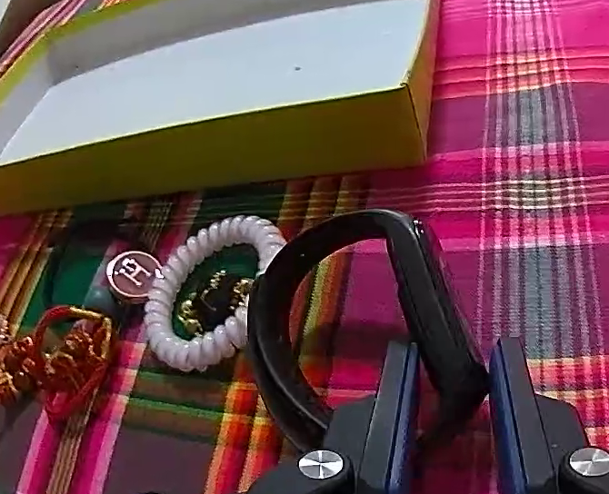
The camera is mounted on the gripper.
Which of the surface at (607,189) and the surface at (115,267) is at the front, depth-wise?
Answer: The surface at (607,189)
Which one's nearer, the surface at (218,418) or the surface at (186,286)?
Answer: The surface at (218,418)
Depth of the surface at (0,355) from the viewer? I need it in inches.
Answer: 8.0 inches
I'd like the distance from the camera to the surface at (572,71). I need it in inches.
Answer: 7.5 inches
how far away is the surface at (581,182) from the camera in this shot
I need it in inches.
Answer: 6.2 inches
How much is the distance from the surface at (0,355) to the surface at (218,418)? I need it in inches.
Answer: 4.4 inches
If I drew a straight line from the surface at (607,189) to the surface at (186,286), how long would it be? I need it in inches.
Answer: 5.6 inches
